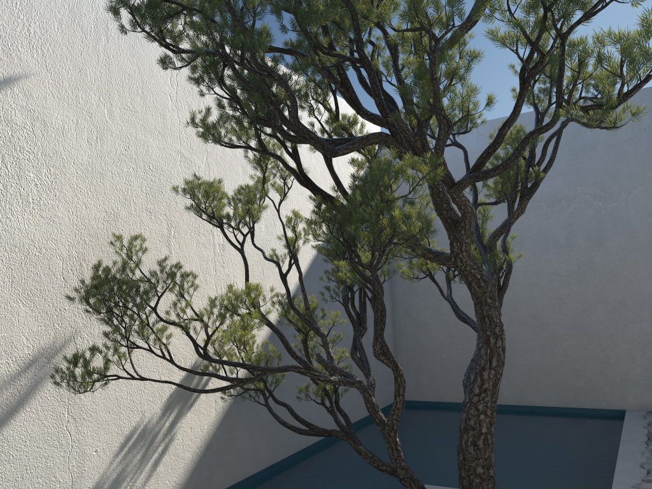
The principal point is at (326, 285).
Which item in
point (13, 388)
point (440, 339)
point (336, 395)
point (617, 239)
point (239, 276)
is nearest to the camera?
point (13, 388)

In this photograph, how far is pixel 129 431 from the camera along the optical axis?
2.95 metres

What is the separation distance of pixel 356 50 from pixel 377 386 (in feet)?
12.9

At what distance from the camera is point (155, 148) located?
3.22 meters

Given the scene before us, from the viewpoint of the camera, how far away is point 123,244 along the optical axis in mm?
2714

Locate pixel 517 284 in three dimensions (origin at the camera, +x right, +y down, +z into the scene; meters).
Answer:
(1.82, 0.00, 5.35)

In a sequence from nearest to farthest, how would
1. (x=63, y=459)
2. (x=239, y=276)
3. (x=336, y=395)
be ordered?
(x=63, y=459) → (x=336, y=395) → (x=239, y=276)

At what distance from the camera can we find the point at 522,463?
3816 mm

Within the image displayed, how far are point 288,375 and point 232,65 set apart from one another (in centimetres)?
265

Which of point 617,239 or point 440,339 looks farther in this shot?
point 440,339

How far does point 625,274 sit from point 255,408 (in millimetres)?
3390

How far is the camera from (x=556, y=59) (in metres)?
1.53

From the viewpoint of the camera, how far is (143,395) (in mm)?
3043

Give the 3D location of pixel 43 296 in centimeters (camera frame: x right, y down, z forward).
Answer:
(-129, 5, 258)

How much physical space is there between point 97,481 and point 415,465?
2121 millimetres

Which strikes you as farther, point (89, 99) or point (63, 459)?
point (89, 99)

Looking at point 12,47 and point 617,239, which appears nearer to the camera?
point 12,47

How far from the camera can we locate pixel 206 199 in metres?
2.46

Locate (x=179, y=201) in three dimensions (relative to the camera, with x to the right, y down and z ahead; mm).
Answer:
(-877, -501, 3364)

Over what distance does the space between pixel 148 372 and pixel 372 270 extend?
153cm

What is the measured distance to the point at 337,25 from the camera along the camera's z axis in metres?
2.91

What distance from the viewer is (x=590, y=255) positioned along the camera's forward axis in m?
5.03

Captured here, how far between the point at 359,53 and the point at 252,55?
0.51m
